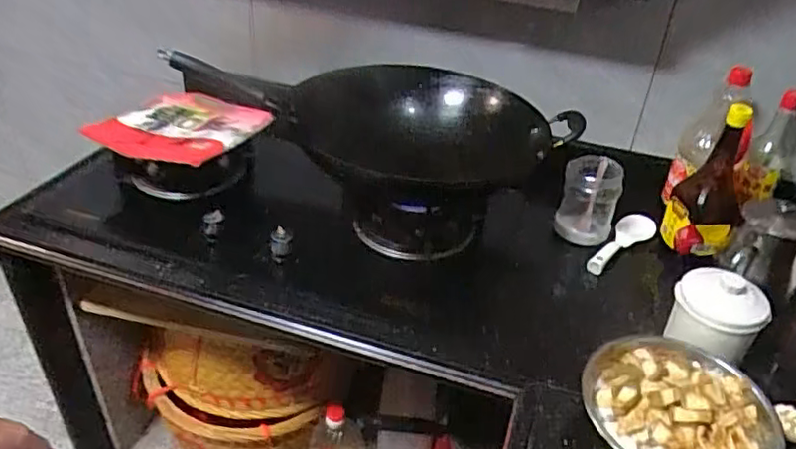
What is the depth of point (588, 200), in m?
1.046
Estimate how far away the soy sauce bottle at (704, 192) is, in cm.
100.8
